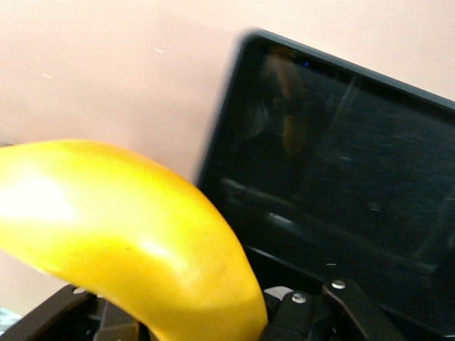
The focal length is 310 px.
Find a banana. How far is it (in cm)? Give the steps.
Pixel: (91, 213)
Edges: (90, 291), (160, 165)
Span in the image = √((160 - 90)² + (291 - 165)²) = 144 px
Real span ≈ 3.5 cm
Distance from the camera = focal length · real span / span in the image = 310 · 3.5 / 144 = 7.5 cm
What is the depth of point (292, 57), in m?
0.273
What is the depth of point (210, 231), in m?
0.082
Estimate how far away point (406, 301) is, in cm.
33.1
